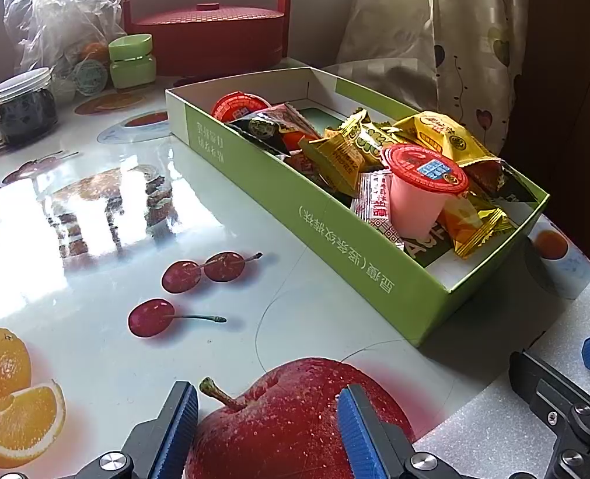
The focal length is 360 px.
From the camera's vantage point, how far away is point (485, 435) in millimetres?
110

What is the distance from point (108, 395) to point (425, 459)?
0.365ft

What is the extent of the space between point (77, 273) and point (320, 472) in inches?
5.66

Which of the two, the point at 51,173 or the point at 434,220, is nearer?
the point at 434,220

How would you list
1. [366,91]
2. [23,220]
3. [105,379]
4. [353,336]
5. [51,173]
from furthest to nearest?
[366,91] > [51,173] > [23,220] > [353,336] > [105,379]

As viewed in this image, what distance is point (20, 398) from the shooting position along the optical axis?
102 millimetres

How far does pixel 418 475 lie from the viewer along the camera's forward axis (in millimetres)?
63

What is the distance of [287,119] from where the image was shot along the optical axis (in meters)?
0.21

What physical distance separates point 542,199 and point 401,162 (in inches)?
4.52

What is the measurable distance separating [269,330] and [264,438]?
0.05 metres

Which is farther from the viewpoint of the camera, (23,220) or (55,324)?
(23,220)

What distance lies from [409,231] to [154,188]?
0.500 ft

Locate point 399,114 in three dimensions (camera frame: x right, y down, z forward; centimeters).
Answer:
(8.5, -10.4, 27.1)

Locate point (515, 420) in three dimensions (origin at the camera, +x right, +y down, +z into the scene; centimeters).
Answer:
(9.5, 6.9, 11.5)

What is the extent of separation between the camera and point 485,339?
15.0 cm

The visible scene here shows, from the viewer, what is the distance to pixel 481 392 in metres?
0.12

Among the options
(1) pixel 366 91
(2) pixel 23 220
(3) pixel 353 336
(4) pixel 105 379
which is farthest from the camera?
(1) pixel 366 91

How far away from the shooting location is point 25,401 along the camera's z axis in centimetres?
10.2

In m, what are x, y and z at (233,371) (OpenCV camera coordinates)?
(-0.023, 0.049, 0.127)

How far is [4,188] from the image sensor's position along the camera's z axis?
8.26 inches

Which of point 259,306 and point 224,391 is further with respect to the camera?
point 259,306

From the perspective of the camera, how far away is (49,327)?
129 mm

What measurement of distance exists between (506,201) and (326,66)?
588mm
